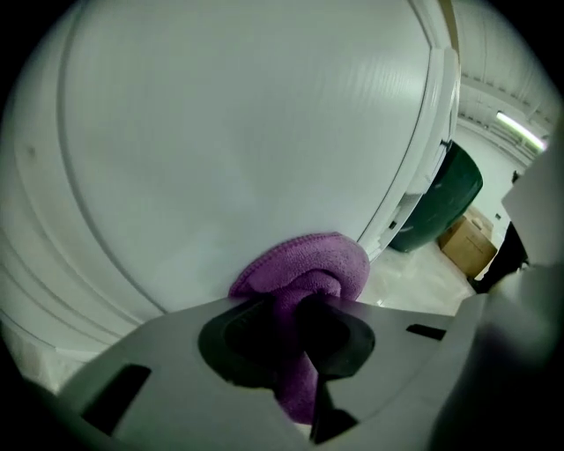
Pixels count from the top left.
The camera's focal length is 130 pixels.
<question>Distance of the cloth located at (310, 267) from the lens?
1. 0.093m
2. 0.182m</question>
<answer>1.</answer>
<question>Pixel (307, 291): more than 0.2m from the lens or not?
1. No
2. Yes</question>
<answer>1.</answer>
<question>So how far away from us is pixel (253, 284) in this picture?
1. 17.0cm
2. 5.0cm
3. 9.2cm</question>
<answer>3.</answer>
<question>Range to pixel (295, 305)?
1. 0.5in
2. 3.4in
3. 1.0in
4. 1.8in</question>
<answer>2.</answer>
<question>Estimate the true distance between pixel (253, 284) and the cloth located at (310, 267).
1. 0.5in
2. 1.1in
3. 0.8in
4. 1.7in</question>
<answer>4.</answer>
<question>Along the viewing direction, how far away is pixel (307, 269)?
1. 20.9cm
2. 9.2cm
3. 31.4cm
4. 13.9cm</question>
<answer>2.</answer>
